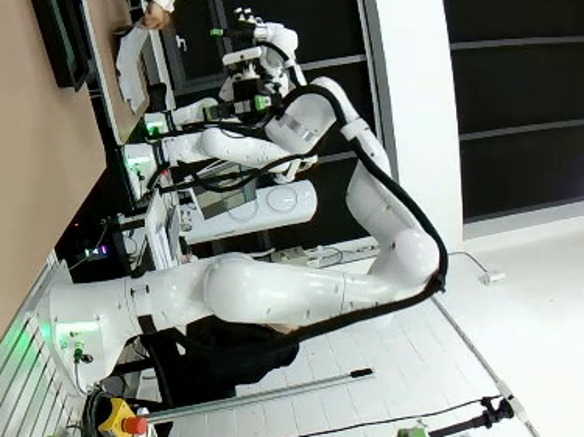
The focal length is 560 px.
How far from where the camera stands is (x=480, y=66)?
5027 millimetres

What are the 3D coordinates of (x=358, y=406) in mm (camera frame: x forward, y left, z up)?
(3735, -481, -1293)

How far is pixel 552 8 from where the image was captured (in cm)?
492.6

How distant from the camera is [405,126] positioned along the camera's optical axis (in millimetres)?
4927

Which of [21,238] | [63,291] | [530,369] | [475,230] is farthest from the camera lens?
[475,230]

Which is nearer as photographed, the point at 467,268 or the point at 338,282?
the point at 338,282

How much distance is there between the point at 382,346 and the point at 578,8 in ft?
12.869

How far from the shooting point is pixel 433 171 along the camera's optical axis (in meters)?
5.118

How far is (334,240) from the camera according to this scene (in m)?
5.468

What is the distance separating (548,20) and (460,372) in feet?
11.594

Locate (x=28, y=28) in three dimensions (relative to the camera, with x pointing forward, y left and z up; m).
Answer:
(0.702, 0.360, 0.277)

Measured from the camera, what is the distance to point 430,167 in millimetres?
5098

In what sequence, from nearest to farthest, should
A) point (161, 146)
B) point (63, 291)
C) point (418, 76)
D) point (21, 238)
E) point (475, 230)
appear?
point (21, 238)
point (63, 291)
point (161, 146)
point (418, 76)
point (475, 230)

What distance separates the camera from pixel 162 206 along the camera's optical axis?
2.437 metres

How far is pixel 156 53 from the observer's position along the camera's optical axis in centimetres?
378.0

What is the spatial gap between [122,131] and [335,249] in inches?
142.58

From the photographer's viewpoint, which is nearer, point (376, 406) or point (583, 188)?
point (376, 406)

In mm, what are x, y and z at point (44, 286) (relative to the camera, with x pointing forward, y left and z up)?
(923, 437, -115)

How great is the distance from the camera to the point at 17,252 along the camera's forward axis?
1.751 ft

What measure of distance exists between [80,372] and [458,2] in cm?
487.3

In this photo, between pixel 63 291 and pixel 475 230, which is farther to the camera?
pixel 475 230

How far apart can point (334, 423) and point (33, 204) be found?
339.1 centimetres

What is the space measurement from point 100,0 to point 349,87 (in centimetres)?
330.4
